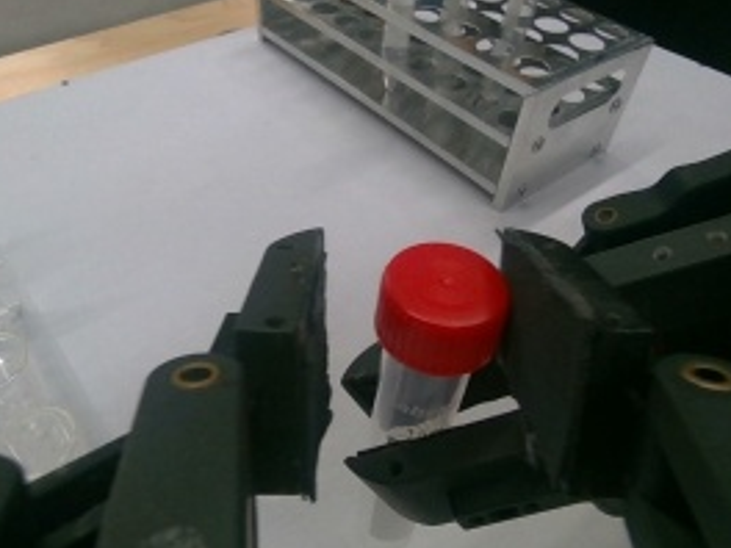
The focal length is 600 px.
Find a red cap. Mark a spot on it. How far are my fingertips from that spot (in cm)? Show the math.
Where the fingertips would meet: pixel (404, 281), depth ≈ 11.2 cm
Red cap: pixel (444, 303), depth ≈ 8.8 cm
Forward = object depth − fingertip depth = 8.8 − 11.2 = -2.4 cm
Right of the fingertips ≈ 0.4 cm
Down from the fingertips ≈ 0.3 cm
Straight-line distance = √(forward² + right² + down²) = √((-2.4)² + 0.4² + 0.3²) = 2.5 cm
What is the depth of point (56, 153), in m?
0.342
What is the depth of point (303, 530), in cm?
20.4
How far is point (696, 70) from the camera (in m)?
0.459
